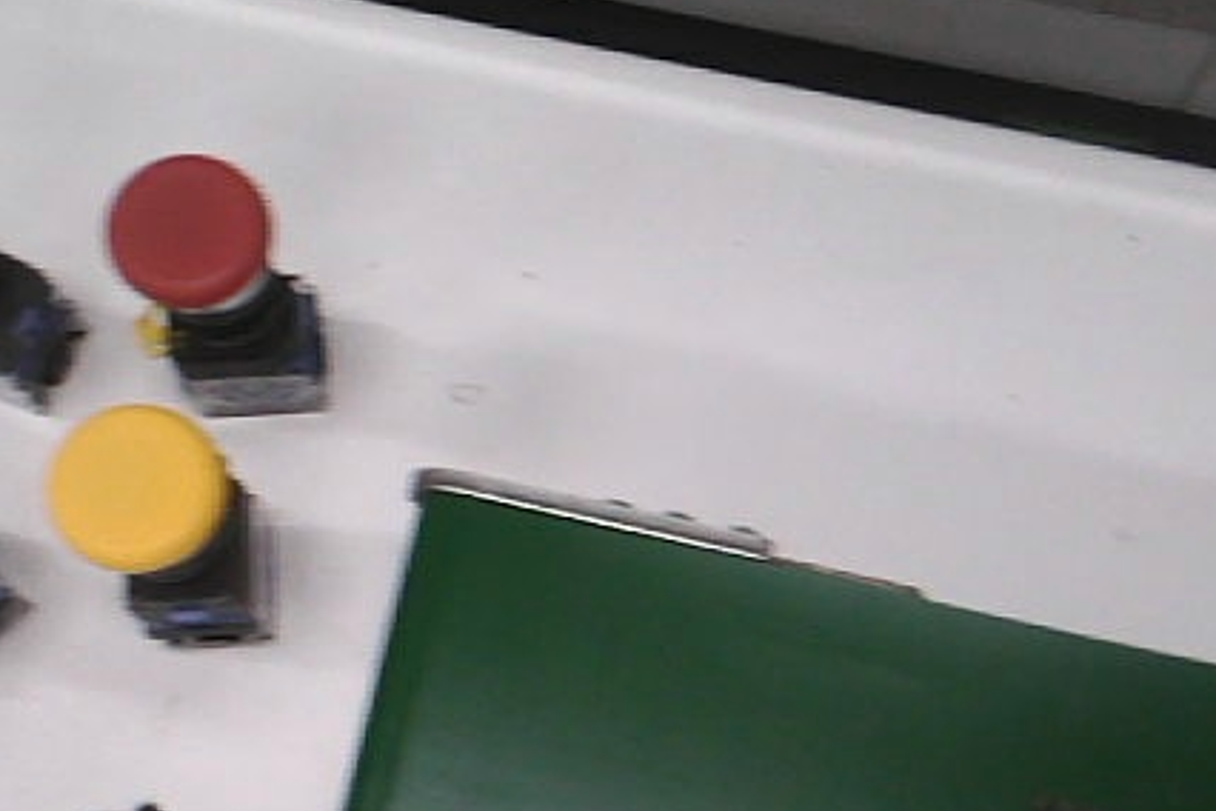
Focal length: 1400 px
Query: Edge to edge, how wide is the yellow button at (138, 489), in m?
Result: It's about 0.038 m across.
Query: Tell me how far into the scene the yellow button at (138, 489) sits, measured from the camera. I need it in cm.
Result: Maybe 29.8 cm.
